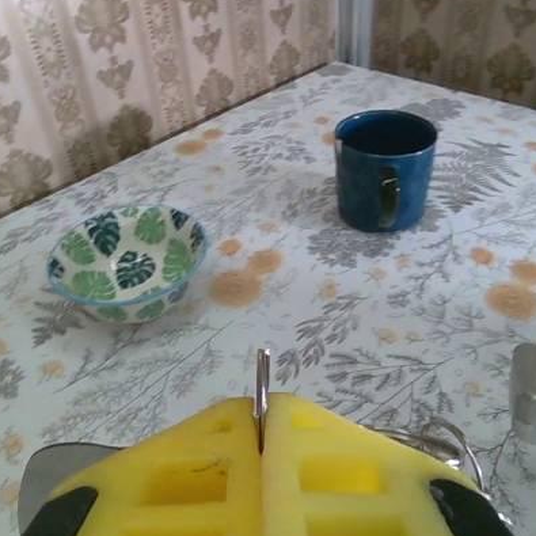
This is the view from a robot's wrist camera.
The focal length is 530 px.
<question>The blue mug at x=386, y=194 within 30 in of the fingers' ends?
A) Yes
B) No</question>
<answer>A)</answer>
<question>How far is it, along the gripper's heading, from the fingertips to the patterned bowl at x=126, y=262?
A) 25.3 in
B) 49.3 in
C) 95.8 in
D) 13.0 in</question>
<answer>D)</answer>
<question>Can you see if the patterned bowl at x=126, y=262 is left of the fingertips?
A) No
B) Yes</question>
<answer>B)</answer>
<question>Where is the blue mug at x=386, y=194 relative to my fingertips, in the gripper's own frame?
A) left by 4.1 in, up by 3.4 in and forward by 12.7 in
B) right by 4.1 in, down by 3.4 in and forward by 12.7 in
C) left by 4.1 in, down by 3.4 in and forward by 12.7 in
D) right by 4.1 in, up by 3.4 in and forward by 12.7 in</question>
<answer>B)</answer>
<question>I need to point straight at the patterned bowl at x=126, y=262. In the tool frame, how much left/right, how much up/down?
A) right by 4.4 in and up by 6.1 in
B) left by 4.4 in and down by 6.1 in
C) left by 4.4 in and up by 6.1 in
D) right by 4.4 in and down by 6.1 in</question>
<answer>B)</answer>
